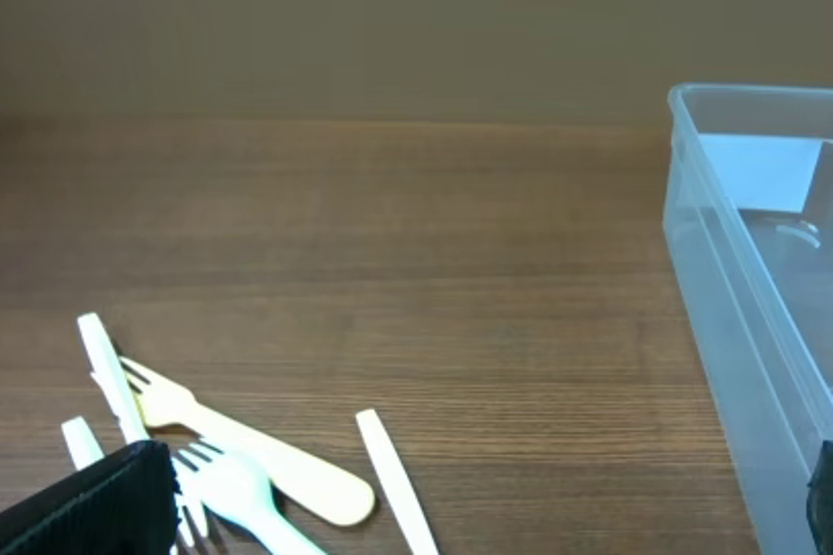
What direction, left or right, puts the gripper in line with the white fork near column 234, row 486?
left
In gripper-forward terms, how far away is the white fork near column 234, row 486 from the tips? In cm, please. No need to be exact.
12
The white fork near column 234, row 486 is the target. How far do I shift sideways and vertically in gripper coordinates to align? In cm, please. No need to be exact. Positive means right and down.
[-11, 13]
